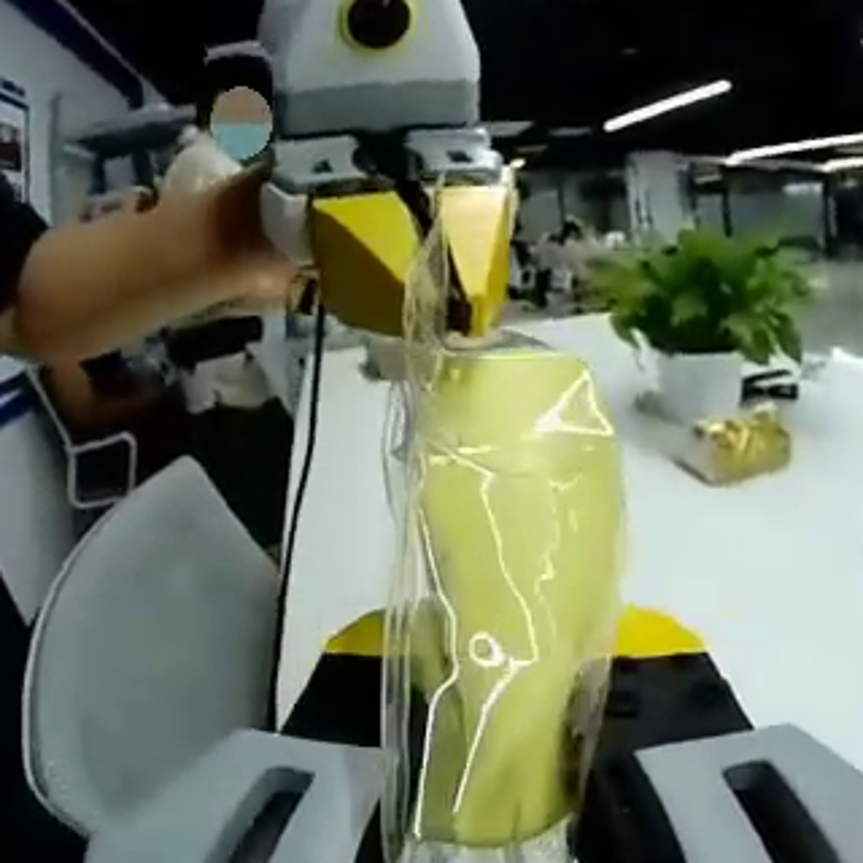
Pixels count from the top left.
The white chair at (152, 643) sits 12.7 in from the camera.
